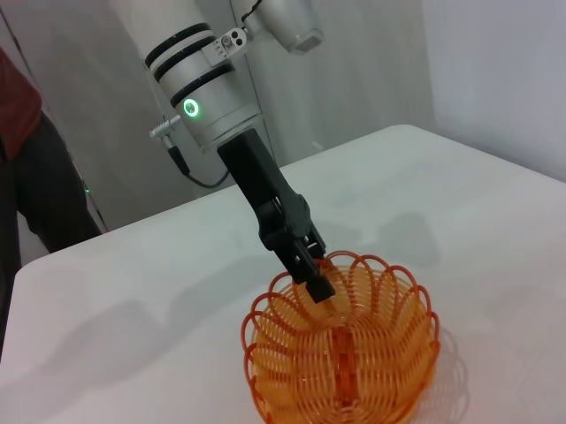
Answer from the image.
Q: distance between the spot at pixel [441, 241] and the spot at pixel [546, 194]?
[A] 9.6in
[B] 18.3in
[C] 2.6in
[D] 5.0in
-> [D]
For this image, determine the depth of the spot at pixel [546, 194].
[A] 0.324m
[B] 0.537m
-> [B]
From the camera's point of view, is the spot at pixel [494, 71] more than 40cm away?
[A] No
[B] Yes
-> [B]
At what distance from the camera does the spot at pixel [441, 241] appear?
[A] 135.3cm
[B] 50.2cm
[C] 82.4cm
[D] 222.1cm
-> [B]
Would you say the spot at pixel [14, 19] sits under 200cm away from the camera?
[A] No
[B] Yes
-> [B]
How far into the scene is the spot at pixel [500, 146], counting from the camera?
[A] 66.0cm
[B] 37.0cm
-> [A]
